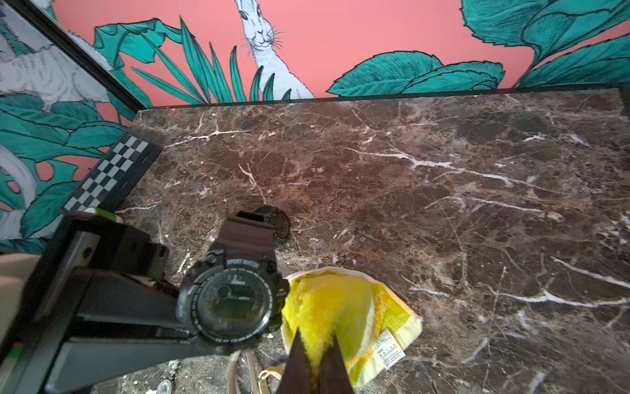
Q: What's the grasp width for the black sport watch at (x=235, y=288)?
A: 4.7 centimetres.
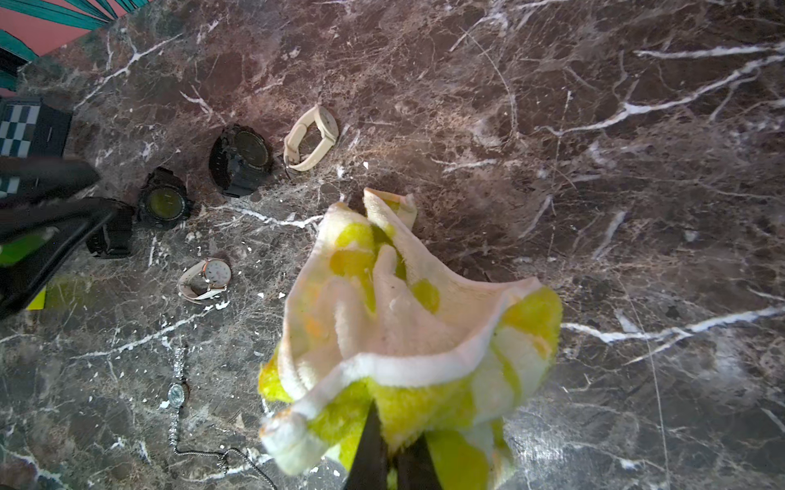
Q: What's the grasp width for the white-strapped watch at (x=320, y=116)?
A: 4.9 centimetres.
